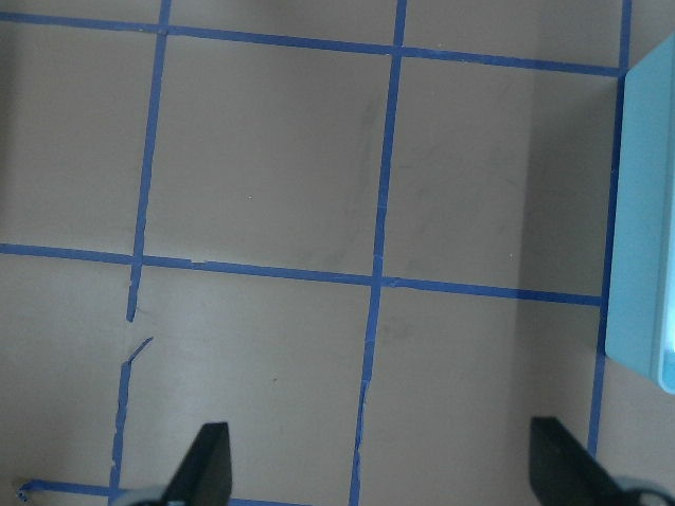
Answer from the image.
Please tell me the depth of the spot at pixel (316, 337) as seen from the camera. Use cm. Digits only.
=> 50.5
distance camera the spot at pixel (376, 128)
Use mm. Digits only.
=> 506
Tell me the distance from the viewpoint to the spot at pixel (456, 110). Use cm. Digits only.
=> 50.7
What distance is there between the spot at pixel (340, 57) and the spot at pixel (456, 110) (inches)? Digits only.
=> 5.2
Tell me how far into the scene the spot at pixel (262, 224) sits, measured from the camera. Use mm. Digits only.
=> 506
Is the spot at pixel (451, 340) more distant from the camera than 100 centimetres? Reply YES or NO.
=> NO
